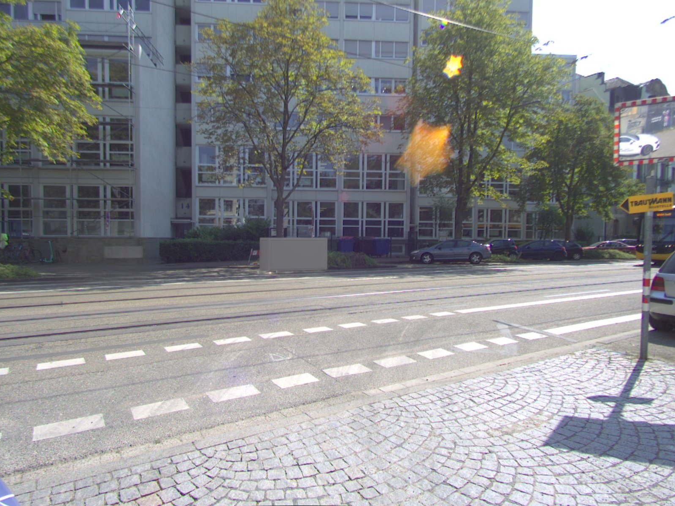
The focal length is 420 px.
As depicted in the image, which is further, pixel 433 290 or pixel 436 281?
pixel 436 281

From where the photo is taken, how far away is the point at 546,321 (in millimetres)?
7710

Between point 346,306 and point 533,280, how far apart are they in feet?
31.0

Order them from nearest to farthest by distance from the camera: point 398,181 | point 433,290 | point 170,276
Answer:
1. point 433,290
2. point 170,276
3. point 398,181

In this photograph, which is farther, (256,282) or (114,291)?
(256,282)

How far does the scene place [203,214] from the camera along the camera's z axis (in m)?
33.2

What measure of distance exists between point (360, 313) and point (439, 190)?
84.5 ft

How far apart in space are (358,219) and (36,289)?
83.0ft

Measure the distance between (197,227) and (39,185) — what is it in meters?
10.4

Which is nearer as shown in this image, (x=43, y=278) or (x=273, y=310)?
(x=273, y=310)

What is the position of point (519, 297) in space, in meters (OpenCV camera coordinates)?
(4.37, 1.05, 10.56)

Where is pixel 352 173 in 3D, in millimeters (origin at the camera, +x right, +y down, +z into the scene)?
(1274, -6872, 37752)

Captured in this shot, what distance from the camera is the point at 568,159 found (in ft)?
104

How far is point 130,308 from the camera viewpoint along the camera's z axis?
25.2 feet

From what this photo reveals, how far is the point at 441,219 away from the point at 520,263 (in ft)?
30.6

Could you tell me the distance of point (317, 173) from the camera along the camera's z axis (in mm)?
32861

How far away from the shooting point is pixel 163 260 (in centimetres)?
2198

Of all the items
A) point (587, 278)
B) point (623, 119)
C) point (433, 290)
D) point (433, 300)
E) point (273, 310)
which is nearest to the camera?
point (623, 119)

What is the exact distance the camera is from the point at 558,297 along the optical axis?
10718 millimetres

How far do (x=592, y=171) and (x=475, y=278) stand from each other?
23.9 meters

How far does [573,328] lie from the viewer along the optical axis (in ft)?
23.9

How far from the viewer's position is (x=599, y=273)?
1886 cm

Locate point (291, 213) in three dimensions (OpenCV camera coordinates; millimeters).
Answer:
(-3645, -3046, 32735)
